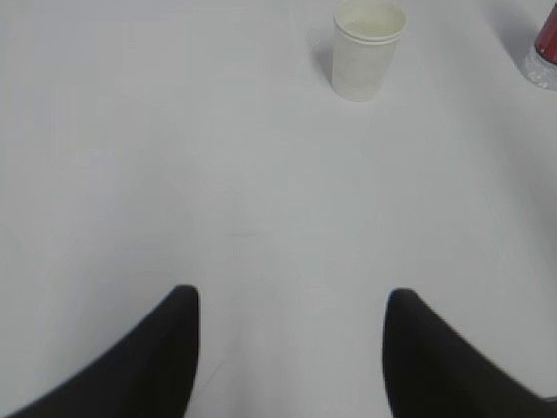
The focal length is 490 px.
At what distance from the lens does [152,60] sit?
0.538 m

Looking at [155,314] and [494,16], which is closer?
[155,314]

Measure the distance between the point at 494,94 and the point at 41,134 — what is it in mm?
467

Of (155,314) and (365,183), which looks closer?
(155,314)

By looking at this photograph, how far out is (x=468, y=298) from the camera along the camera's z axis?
381 millimetres

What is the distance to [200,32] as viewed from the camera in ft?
1.883

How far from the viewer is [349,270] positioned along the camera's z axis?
0.392 metres

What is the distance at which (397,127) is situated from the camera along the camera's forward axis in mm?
491

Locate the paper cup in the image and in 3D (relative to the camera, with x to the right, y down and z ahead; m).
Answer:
[368, 47], at (0.083, -0.150, 0.446)

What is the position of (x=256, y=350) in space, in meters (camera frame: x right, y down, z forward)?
(-0.015, 0.099, 0.351)

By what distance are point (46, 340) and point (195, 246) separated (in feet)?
0.399

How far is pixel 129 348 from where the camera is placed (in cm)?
8.9

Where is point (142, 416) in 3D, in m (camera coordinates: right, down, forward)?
(-0.021, 0.032, 0.079)

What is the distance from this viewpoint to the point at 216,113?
1.615 ft

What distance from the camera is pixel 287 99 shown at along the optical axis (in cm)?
51.0

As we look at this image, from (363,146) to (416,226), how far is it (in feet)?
0.326

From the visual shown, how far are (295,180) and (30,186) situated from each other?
0.229m

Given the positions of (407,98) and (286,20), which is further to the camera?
(286,20)
